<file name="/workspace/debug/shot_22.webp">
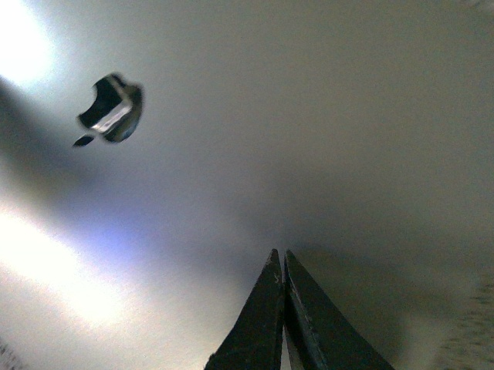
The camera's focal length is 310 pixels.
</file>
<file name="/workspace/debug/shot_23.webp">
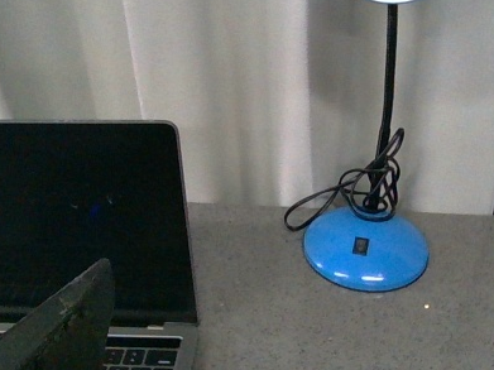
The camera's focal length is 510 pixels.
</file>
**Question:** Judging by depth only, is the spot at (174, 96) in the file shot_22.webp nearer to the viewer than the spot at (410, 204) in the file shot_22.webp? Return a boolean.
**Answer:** false

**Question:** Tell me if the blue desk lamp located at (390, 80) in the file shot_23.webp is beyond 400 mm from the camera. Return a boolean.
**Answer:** true

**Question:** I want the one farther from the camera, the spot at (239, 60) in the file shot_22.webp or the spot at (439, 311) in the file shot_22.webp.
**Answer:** My answer is the spot at (239, 60) in the file shot_22.webp.

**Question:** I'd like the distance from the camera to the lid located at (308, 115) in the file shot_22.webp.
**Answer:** 109 mm or so.

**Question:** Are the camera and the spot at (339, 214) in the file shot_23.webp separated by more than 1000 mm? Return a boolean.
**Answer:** false

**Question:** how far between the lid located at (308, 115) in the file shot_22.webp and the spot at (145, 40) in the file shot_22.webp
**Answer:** About 75 mm apart.

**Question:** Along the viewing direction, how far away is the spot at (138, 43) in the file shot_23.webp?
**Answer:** About 549 mm.

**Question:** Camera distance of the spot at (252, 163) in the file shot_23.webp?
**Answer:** Approximately 653 mm.

